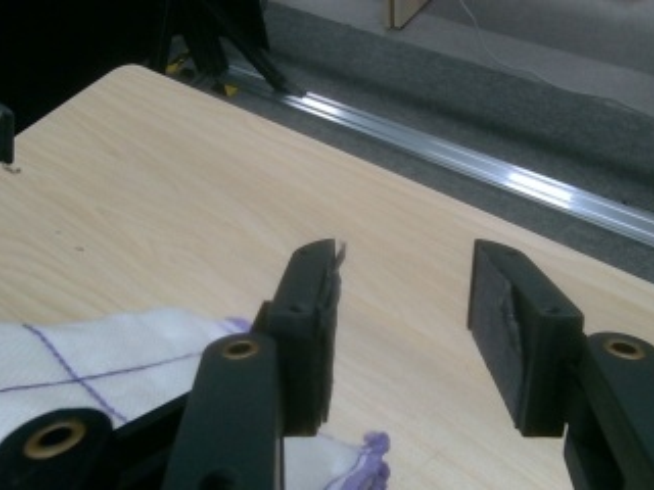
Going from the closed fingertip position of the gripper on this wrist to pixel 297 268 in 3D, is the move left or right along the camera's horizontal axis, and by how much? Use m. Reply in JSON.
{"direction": "left", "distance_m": 0.024}

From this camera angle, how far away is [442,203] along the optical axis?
367 mm

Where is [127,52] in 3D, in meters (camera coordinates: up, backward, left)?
(0.541, -1.285, 0.553)

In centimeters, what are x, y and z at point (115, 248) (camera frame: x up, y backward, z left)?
(-0.3, -39.1, 17.8)

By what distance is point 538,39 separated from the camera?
144.2 centimetres

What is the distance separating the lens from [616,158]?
1.126m

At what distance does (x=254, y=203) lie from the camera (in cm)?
39.7

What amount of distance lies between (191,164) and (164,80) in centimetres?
14.9

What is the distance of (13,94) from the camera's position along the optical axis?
107.1 centimetres

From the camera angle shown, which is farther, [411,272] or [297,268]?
[411,272]

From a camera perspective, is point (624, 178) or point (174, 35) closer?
point (624, 178)

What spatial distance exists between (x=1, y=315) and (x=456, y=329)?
1.157ft

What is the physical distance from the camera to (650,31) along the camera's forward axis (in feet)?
4.569

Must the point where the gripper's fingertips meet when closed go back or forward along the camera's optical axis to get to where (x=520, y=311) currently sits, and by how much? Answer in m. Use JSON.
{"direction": "back", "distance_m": 0.038}

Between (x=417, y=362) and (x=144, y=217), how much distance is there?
0.268m

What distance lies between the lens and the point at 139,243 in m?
0.390

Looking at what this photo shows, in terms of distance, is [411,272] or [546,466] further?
[411,272]

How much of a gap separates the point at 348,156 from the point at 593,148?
3.416 ft

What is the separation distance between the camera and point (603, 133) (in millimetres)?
1175

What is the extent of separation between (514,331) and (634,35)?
179.6cm

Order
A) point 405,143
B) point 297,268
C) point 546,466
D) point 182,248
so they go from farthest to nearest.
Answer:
point 405,143
point 182,248
point 546,466
point 297,268

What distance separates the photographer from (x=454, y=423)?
0.273 m

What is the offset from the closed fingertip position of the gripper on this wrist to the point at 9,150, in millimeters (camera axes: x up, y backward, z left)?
(43, -71, 141)

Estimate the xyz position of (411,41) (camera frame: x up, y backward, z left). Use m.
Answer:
(0.711, -1.529, -0.299)

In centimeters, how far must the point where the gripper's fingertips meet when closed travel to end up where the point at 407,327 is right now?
21.1

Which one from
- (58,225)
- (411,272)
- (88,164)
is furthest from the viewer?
(88,164)

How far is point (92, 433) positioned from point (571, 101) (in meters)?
1.497
